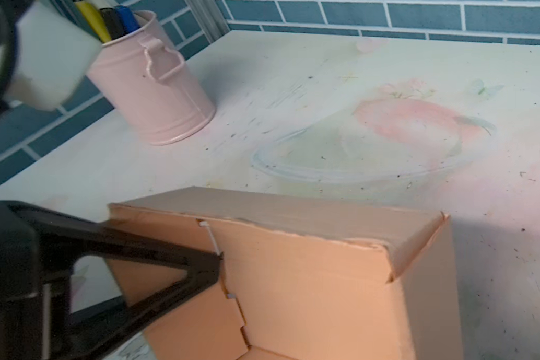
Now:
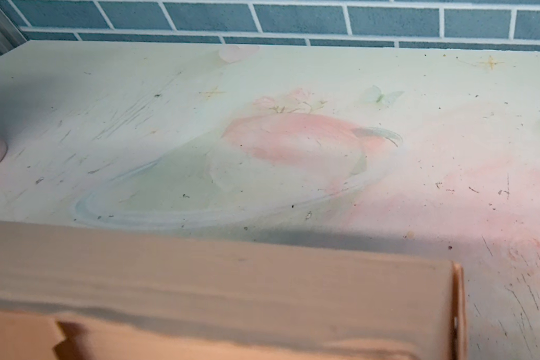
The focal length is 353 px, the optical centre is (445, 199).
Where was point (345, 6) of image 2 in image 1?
[462, 5]
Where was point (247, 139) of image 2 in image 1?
[369, 117]
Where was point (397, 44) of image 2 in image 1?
[505, 40]
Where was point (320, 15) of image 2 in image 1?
[440, 13]
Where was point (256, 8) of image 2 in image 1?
[389, 6]
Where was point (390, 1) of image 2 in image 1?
[504, 0]
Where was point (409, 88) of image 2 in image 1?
[509, 82]
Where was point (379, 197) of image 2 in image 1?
[468, 178]
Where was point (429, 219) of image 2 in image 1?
[508, 202]
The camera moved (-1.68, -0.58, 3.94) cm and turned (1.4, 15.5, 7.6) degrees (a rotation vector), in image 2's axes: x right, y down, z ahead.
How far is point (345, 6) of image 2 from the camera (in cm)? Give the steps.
Match in image 1: (462, 5)
Lens distortion: small, but non-square pixels can throw off triangulation
Depth by eye ≈ 47.0 cm
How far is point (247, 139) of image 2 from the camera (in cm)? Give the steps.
Match in image 1: (369, 117)
Lens distortion: small, but non-square pixels can throw off triangulation
Depth by eye ≈ 35.9 cm
